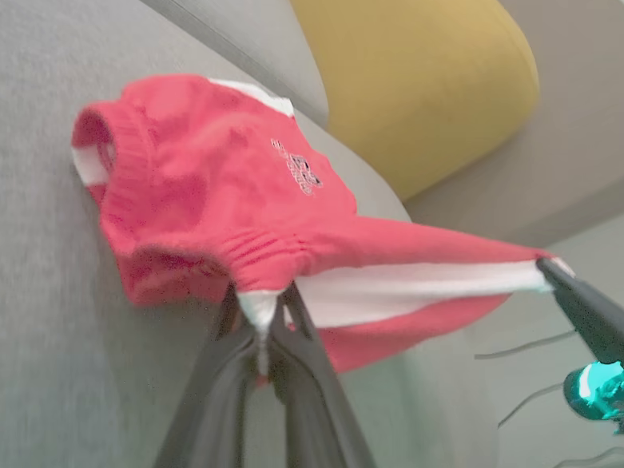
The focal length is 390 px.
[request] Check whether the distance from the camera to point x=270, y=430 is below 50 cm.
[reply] Yes.
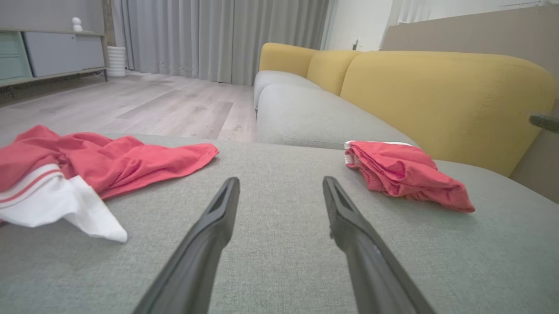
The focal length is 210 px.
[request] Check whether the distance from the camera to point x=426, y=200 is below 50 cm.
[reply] Yes.
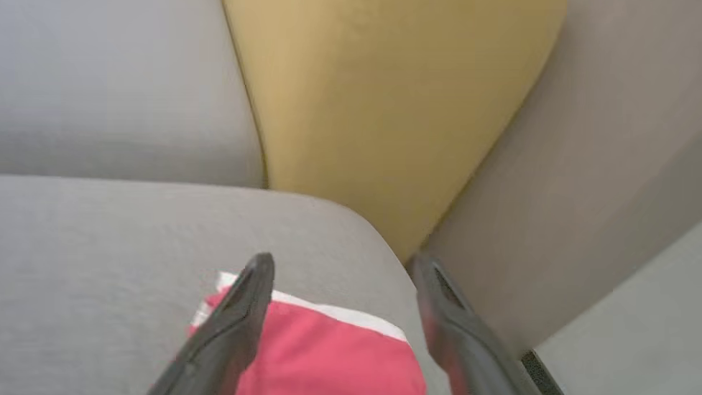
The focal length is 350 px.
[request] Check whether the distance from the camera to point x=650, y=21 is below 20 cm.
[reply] No.
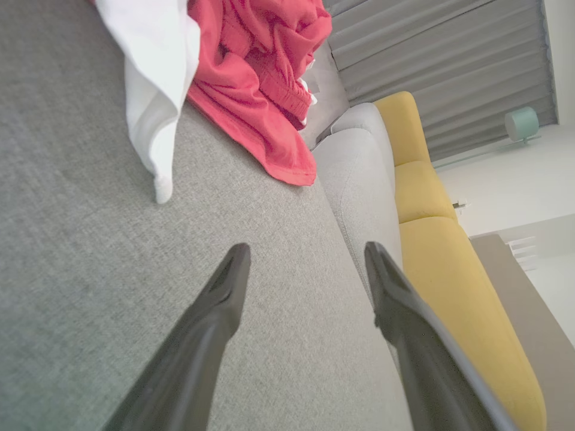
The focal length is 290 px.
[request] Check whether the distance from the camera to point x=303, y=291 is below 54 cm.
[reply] Yes.
